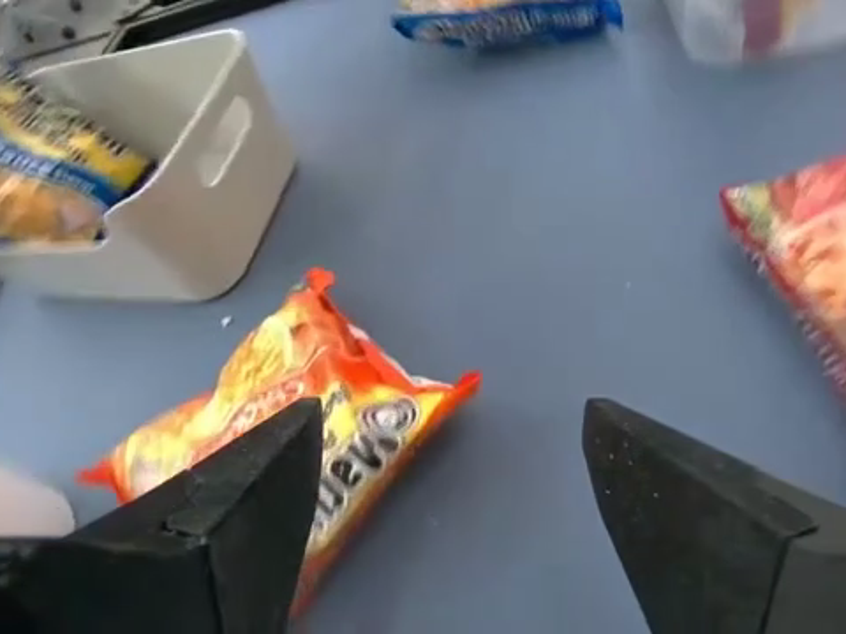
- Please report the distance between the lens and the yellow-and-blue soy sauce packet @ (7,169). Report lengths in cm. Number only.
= 33.0
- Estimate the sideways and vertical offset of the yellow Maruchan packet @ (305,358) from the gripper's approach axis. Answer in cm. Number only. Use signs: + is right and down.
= -4.9, 3.5
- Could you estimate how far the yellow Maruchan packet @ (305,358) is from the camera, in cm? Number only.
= 22.6
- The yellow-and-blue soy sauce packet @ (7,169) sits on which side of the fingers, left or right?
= left
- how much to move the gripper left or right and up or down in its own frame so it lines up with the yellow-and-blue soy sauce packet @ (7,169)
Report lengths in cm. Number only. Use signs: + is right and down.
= -24.2, -2.6
